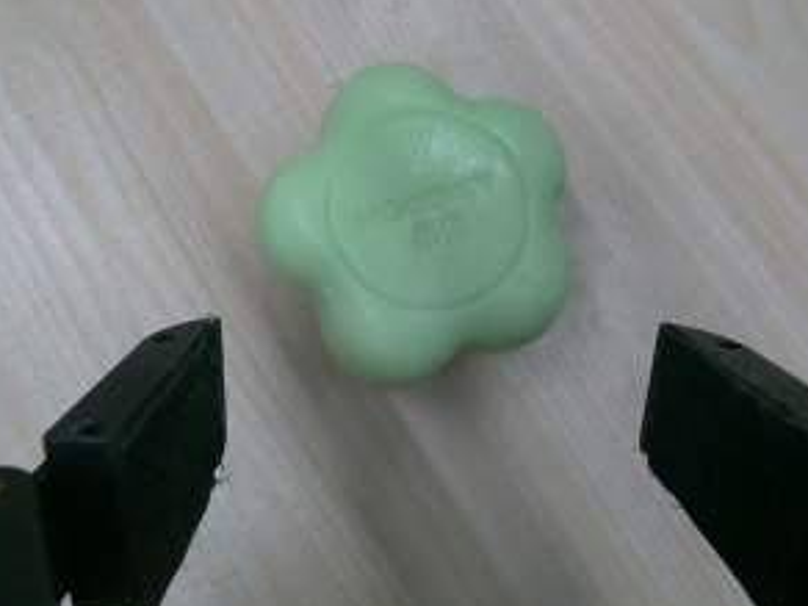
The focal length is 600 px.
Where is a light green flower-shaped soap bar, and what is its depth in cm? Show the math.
Location: (410, 233)
Edge pixels: (405, 67), (421, 376)
Apparent span = √((421 - 405)² + (376 - 67)²) = 309 px
Real span ≈ 6.3 cm
Distance from the camera = focal length × real span / apparent span = 600 × 6.3 / 309 = 12.2 cm
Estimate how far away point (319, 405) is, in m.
0.15
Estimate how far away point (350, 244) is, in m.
0.11
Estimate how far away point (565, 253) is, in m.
0.12
